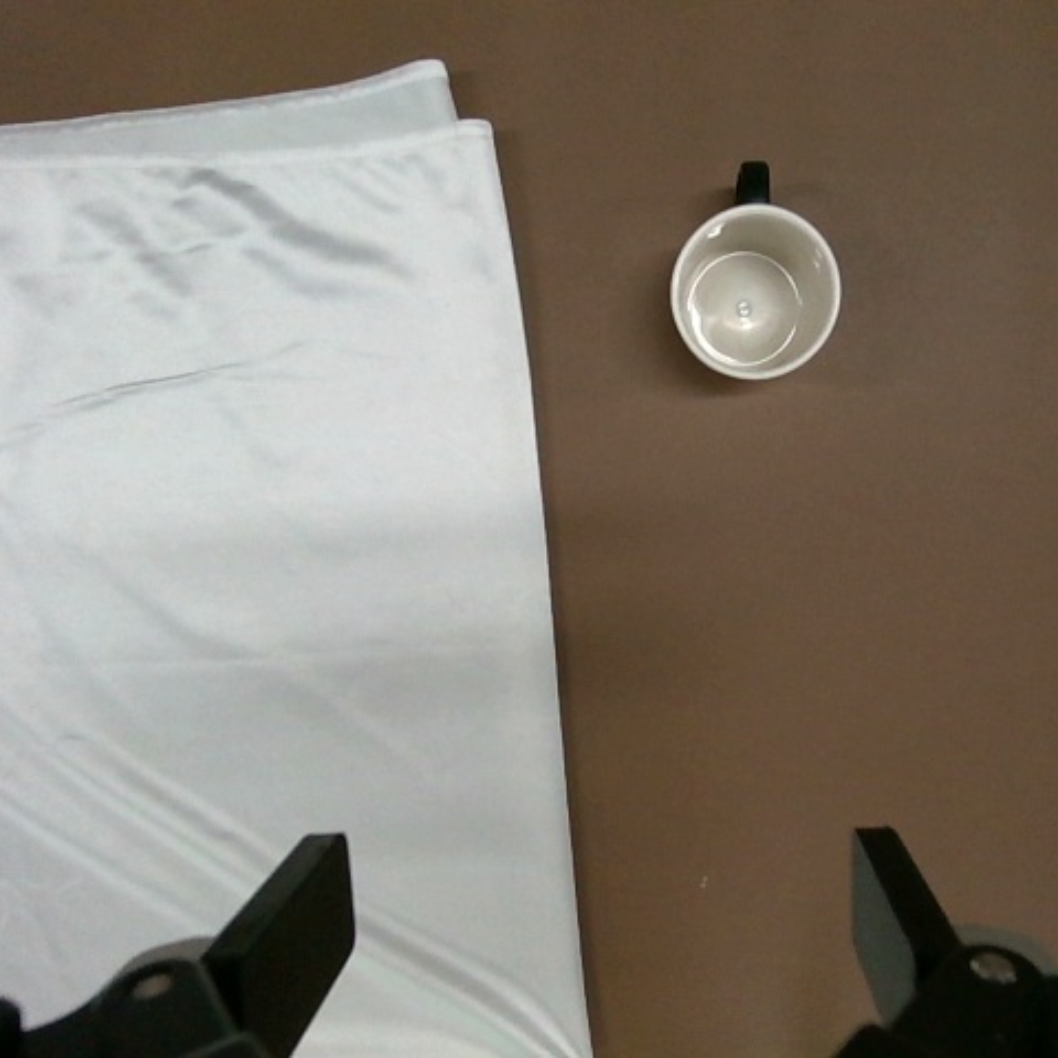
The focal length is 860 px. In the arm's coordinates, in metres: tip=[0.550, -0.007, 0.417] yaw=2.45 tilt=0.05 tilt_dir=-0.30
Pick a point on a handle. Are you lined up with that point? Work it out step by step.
Handle: pixel (754, 177)
Where the gripper would land: (663, 537)
Offset right in the image ≈ 0.057 m
Offset up in the image ≈ 0.218 m
Image right, in the arm's axes = (cos(yaw), sin(yaw)) = (cos(2.45), sin(2.45)) = (-0.770, 0.638)
Image up, in the arm's axes = (-sin(yaw), cos(yaw)) = (-0.638, -0.770)
Move = offset right · image right + offset up · image up = 0.057 · (-0.770, 0.638) + 0.218 · (-0.638, -0.770) = (-0.183, -0.131) m
New position = tip + move = (0.550, -0.007) + (-0.183, -0.131) = (0.367, -0.138) m
Distance to move = √((-0.183)² + (-0.131)²) = 0.225 m
Lined up (within 0.02 m)? 0.225 ≥ 0.02, so no
